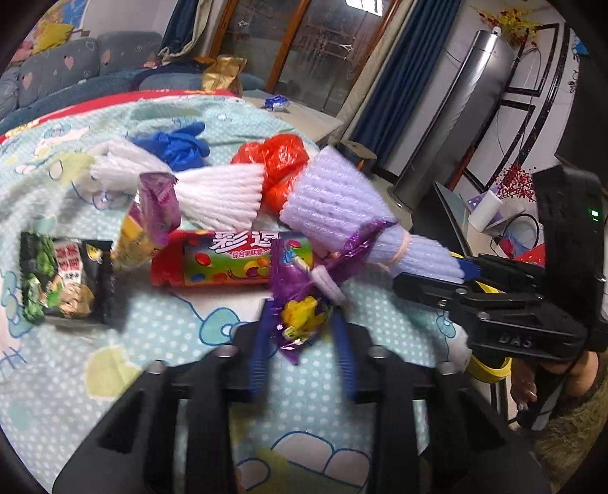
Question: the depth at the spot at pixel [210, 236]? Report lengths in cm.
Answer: 11.8 cm.

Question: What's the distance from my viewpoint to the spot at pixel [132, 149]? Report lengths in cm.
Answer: 12.9 cm.

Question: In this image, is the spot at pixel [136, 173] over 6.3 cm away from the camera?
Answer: Yep.

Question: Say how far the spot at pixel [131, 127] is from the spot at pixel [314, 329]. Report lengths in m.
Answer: 0.323 m.

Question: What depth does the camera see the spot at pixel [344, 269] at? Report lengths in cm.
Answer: 11.8 cm.

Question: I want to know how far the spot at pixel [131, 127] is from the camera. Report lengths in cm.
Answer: 21.3 cm.

